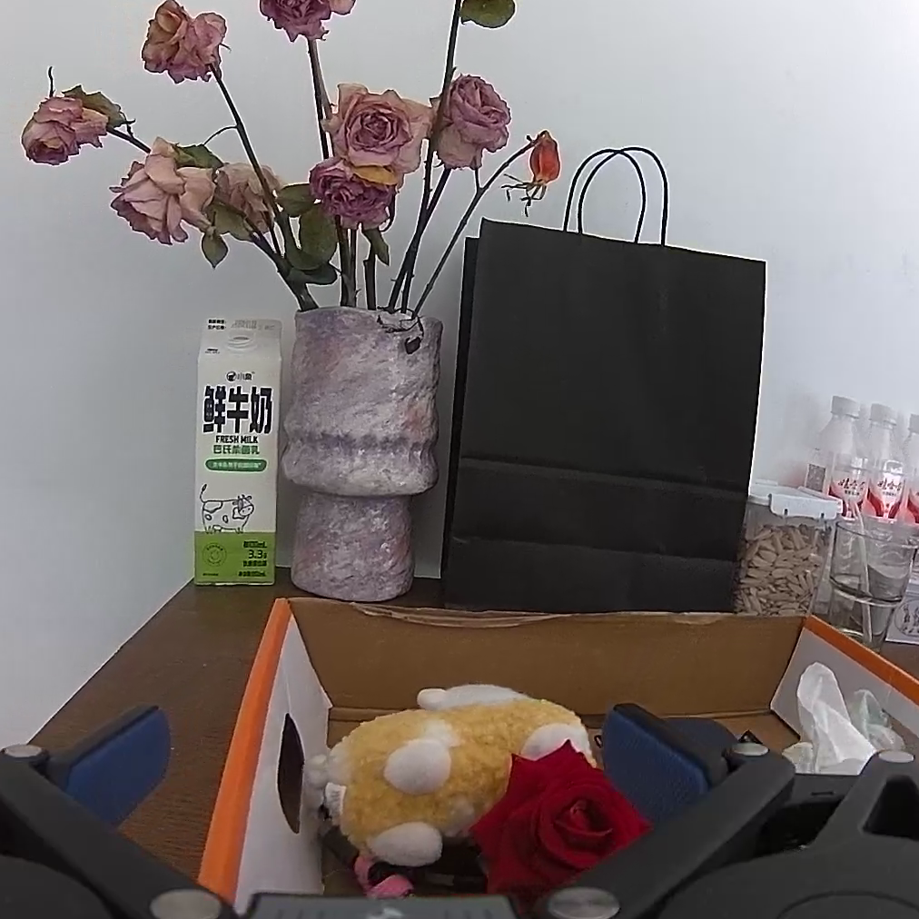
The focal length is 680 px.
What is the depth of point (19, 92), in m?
0.57
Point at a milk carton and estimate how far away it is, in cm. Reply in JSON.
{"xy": [238, 391], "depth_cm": 55.2}
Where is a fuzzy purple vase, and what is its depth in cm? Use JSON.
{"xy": [359, 428], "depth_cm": 52.3}
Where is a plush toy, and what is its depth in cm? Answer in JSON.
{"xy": [410, 781], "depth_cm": 21.7}
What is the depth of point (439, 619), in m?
0.36
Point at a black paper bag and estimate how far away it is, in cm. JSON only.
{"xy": [607, 391], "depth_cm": 52.3}
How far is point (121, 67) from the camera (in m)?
0.57
